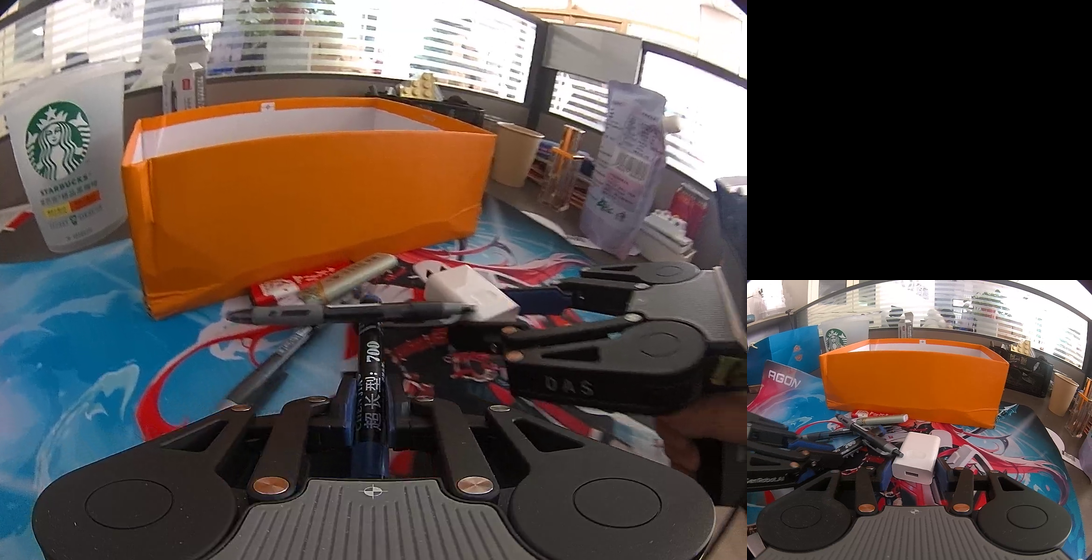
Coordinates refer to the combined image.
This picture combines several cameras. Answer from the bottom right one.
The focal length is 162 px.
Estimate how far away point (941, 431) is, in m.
0.223
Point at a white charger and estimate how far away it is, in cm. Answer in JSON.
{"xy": [917, 459], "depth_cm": 13.8}
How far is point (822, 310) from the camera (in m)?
0.564
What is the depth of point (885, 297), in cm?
46.1
